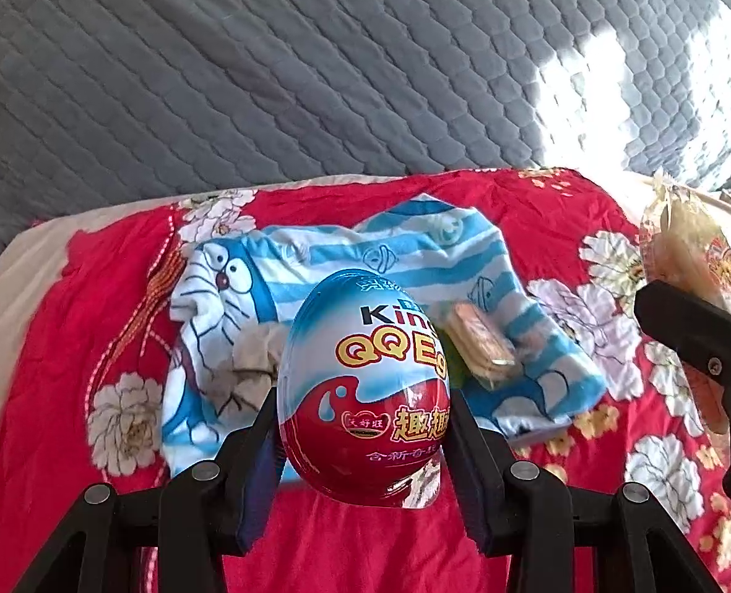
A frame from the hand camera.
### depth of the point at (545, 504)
I'd say 6.1 centimeters.

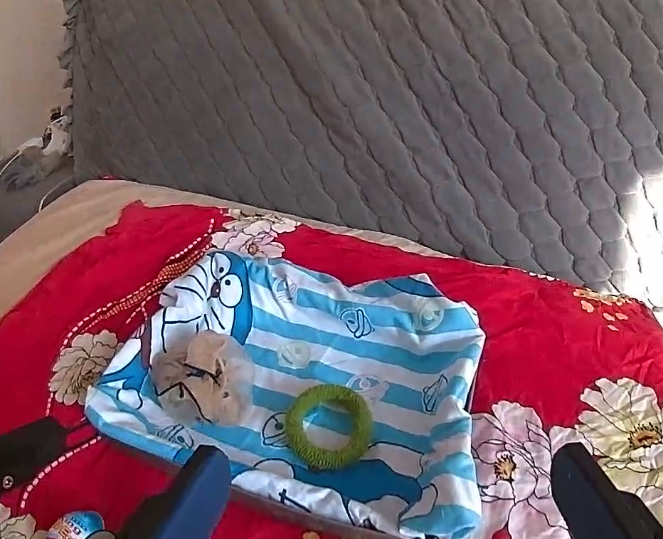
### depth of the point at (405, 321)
I'd say 40.1 centimeters.

